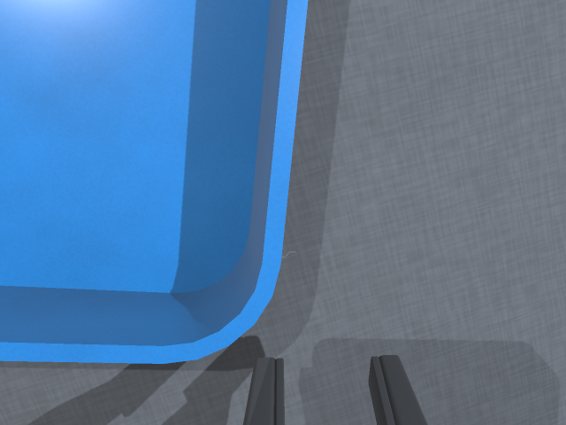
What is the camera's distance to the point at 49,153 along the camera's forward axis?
13.6cm

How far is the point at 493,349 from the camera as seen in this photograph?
176 millimetres

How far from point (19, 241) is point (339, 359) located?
114 millimetres

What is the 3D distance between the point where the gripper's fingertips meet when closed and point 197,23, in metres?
0.106

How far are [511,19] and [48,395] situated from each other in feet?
0.664

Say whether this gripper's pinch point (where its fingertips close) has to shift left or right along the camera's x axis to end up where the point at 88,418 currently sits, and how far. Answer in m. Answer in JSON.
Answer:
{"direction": "left", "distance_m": 0.078}

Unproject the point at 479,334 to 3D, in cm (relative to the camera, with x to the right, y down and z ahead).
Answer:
(7.6, 4.7, 17.4)

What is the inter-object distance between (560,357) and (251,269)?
0.138 m

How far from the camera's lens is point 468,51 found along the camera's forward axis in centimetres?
15.4

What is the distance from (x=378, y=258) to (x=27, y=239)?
0.379 feet

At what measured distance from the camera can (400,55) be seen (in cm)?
15.1

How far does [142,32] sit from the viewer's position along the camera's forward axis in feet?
0.442

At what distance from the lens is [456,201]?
16.3cm

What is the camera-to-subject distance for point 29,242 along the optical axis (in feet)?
0.459

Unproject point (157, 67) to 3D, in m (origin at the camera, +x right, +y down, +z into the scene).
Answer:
(-0.038, -0.044, 0.137)

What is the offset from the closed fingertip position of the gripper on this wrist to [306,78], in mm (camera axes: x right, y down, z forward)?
(-3, -83, 34)

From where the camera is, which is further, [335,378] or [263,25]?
[335,378]

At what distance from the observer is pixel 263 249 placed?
0.112m

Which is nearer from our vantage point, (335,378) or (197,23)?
(197,23)

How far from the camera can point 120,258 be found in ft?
0.475

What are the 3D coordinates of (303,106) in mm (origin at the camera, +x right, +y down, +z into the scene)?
(7, -35, 149)

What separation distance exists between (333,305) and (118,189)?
0.083 metres

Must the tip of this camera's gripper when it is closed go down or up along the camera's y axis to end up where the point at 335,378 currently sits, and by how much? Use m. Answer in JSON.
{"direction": "down", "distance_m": 0.022}

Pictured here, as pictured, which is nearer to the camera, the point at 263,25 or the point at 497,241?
the point at 263,25

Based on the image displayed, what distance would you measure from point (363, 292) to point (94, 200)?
9.6 cm
